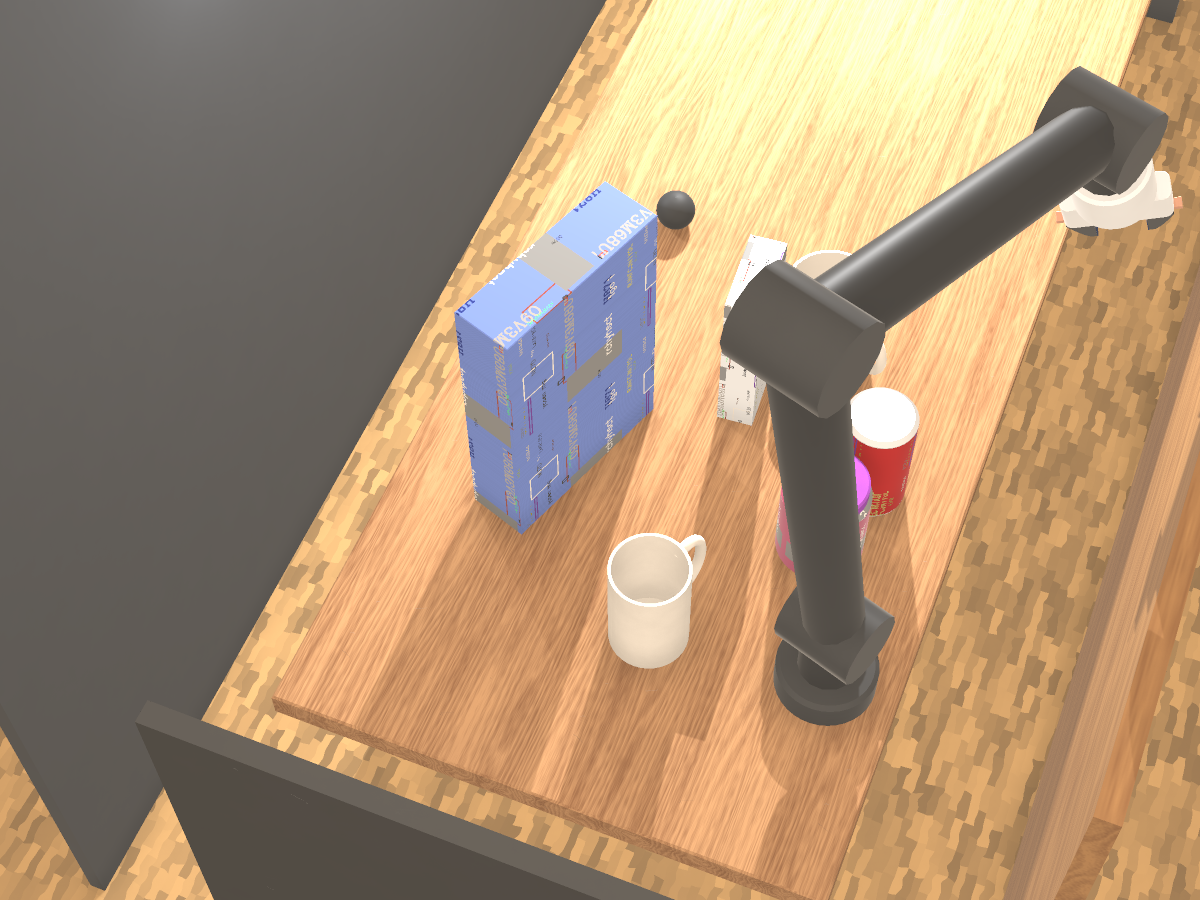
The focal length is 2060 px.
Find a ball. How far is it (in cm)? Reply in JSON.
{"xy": [675, 209], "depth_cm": 207.4}
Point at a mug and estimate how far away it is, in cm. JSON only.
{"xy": [651, 581], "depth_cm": 183.7}
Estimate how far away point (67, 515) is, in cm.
209.8
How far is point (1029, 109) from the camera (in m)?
2.193
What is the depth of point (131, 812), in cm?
251.2
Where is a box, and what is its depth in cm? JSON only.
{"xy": [560, 355], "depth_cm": 174.9}
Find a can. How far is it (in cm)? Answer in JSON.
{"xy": [885, 442], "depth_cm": 181.1}
